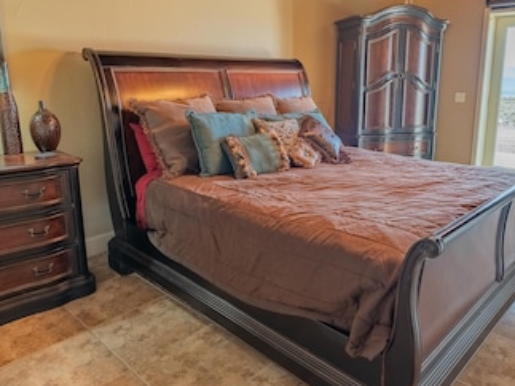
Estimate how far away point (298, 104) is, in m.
3.504
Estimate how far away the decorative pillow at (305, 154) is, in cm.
278.3
